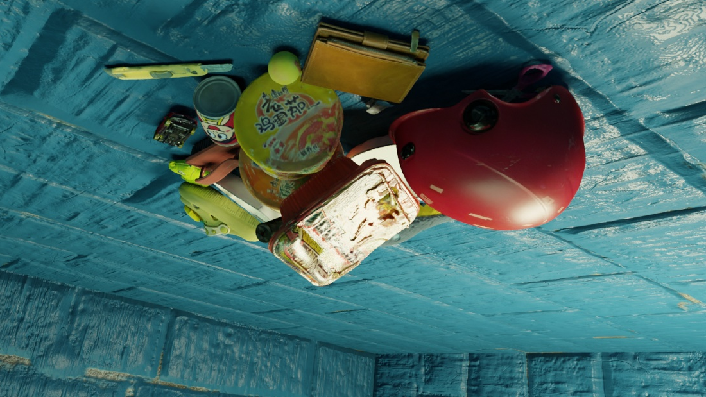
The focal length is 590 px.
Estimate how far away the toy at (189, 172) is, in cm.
108.9
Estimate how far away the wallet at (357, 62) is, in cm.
68.9
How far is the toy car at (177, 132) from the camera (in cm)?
92.1
